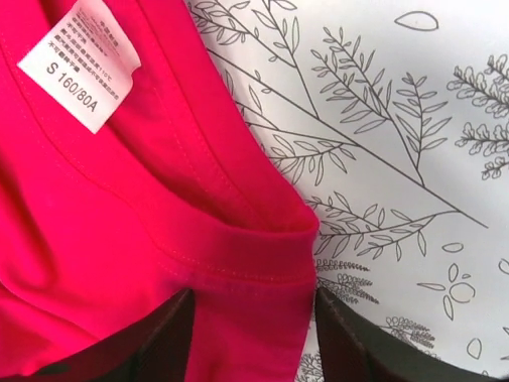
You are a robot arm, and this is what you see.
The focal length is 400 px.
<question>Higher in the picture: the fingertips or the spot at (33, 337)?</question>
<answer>The fingertips.</answer>
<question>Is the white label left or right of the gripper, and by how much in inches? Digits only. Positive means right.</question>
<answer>-1.8</answer>
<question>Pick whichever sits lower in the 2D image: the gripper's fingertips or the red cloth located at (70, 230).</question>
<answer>The gripper's fingertips.</answer>
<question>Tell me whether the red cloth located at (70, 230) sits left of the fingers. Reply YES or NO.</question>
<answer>YES.</answer>
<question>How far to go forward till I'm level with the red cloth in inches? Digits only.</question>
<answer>0.8</answer>
